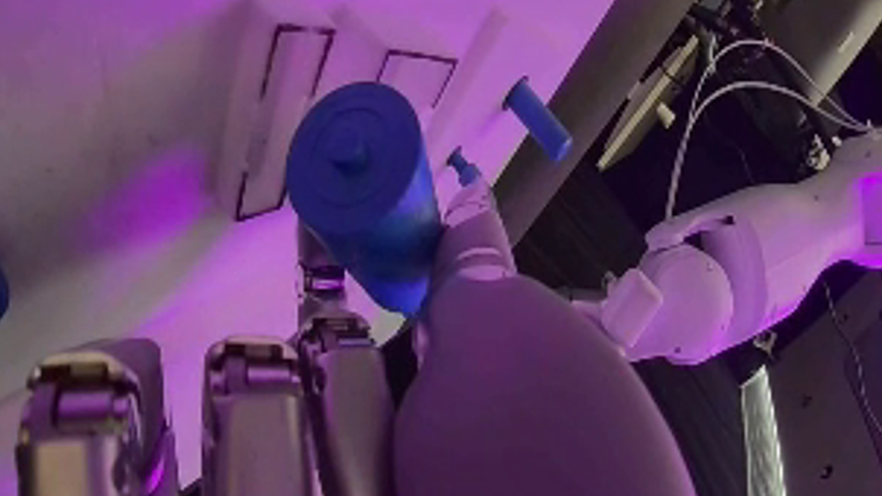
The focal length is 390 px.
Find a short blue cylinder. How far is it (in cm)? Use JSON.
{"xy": [538, 118], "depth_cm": 19.9}
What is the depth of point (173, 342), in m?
0.15
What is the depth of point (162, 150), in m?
0.09
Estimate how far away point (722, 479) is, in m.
1.48
